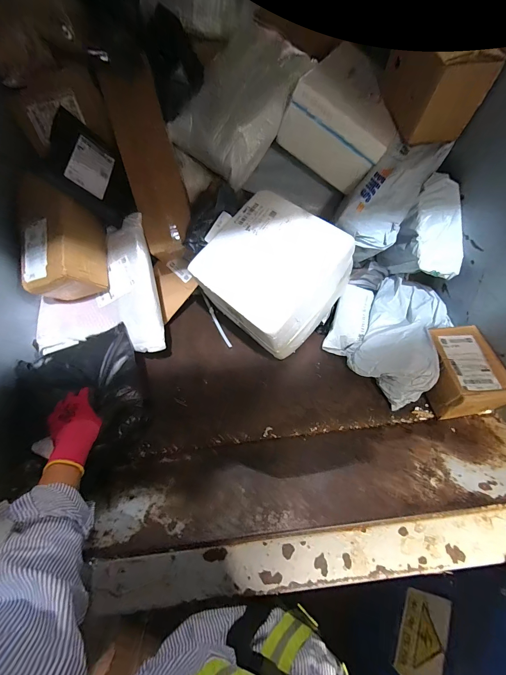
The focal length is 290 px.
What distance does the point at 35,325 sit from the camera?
0.68 metres

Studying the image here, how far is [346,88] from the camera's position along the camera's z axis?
1.962 feet

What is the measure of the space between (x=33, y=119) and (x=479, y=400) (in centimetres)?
112.6

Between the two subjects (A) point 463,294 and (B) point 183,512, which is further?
(A) point 463,294

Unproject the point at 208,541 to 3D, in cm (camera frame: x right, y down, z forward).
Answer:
(-6.8, 31.4, 44.4)

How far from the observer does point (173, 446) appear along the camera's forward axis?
60.7 cm

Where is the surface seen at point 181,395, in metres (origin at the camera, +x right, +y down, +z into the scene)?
(-0.168, 0.137, 0.681)

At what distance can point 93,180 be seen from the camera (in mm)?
601

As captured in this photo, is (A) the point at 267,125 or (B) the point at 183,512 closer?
(B) the point at 183,512

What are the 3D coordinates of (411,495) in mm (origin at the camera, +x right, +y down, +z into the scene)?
(261, 261, 476)

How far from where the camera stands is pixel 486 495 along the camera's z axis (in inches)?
18.33

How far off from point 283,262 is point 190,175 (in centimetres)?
40.3

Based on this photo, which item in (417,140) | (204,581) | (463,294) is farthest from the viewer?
(463,294)

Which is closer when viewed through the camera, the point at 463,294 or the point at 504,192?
the point at 504,192

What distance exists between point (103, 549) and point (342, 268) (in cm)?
64.1

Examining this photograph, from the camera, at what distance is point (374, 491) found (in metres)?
0.49

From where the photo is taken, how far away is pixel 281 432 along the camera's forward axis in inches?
24.76

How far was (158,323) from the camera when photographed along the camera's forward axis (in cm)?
64.5

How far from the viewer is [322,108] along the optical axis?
61.3 centimetres

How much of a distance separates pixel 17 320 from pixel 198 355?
0.39 metres

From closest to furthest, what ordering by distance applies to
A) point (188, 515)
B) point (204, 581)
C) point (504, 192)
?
point (204, 581)
point (188, 515)
point (504, 192)

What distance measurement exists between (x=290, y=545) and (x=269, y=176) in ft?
2.48

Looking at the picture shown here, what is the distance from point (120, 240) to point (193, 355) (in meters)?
0.31
